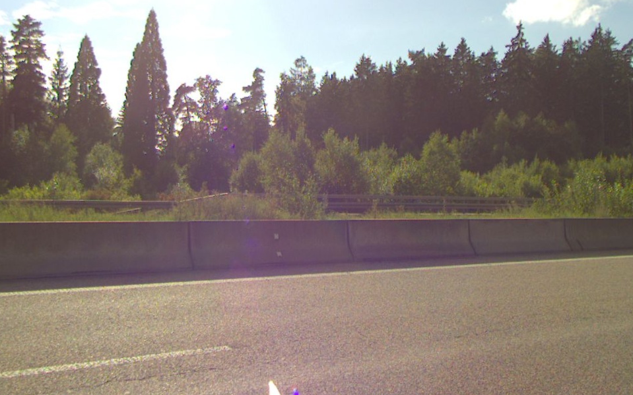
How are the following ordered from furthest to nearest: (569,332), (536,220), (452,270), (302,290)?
(536,220) → (452,270) → (302,290) → (569,332)

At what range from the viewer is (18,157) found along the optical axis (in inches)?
2471

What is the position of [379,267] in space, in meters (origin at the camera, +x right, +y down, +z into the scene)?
(1.10, 1.20, 11.92)

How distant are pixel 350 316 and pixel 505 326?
164 cm

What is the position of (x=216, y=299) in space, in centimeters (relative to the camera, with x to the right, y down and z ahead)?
(-126, 121, 803)

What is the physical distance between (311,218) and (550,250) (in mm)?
6675

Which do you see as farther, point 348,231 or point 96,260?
point 348,231

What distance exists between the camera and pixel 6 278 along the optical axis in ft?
28.8

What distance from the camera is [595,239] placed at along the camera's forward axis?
18.0m

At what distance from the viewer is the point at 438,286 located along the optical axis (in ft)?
32.5

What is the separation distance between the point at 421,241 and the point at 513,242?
2968 millimetres

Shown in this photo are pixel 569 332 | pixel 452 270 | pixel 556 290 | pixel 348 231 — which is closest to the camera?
pixel 569 332

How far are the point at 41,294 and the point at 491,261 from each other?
8780 mm

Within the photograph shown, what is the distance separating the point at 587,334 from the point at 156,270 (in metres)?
6.29

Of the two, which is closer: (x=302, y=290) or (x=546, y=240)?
(x=302, y=290)

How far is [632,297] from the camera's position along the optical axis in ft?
31.6

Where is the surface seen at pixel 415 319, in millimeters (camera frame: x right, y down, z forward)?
(1061, 1289, 7352)

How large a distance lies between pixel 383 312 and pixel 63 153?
63707mm

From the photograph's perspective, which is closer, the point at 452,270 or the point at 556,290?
the point at 556,290

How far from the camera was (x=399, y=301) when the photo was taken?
8.44 m

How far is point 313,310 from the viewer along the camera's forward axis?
296 inches

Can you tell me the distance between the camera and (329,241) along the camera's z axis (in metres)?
12.9

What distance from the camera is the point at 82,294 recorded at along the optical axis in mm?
7904
